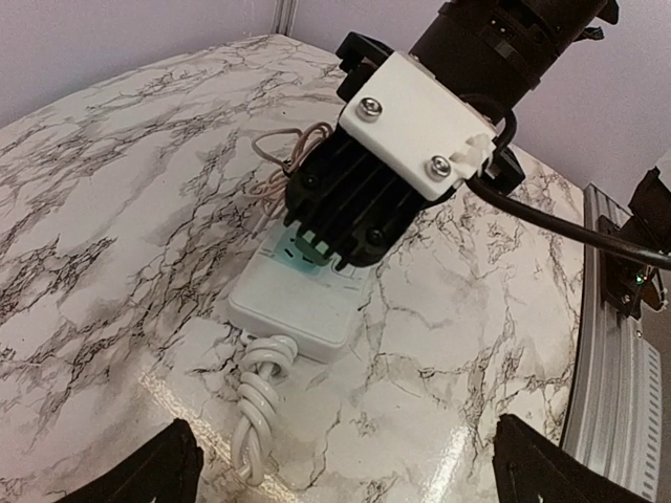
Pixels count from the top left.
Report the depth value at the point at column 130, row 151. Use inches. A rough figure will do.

roughly 13 inches

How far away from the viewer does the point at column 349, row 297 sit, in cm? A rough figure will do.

roughly 23 centimetres

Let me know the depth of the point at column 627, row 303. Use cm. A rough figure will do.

roughly 33 centimetres

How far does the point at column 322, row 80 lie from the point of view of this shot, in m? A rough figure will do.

roughly 0.52 metres

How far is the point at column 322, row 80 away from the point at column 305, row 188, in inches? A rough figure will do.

roughly 20 inches

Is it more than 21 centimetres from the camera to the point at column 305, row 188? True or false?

false

